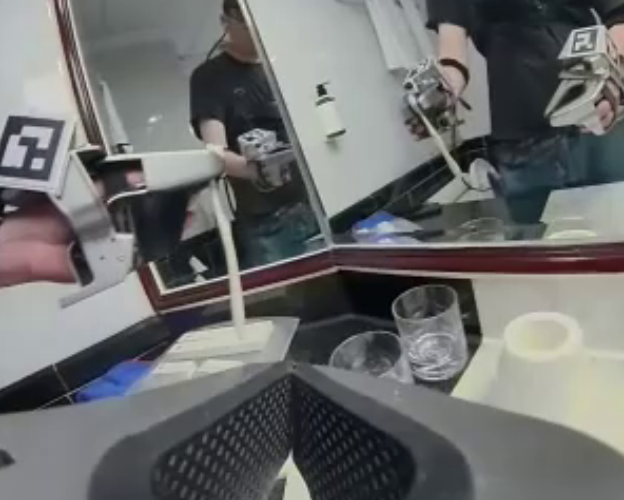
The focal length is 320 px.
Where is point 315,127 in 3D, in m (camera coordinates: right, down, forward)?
(0.011, -0.364, 0.898)

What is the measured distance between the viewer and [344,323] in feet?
1.845

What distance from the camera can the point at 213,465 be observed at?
71 millimetres

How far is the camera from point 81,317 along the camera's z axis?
52.9 cm

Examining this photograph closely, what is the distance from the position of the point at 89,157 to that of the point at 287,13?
0.935 meters

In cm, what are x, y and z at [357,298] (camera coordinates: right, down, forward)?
(7.7, 8.4, 54.6)

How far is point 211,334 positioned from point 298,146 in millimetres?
364

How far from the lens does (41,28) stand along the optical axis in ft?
1.385

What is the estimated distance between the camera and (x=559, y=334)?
22.4 centimetres

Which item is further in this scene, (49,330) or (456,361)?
(49,330)

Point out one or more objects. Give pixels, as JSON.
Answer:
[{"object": "toothbrush", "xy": [232, 264]}]

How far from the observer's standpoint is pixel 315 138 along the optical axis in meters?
0.898

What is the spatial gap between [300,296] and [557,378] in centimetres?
41.9

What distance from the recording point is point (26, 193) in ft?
0.630

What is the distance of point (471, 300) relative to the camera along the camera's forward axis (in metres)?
0.381

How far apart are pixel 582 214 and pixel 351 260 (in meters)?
0.536

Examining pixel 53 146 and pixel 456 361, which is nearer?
pixel 53 146

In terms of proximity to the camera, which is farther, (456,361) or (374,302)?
(374,302)
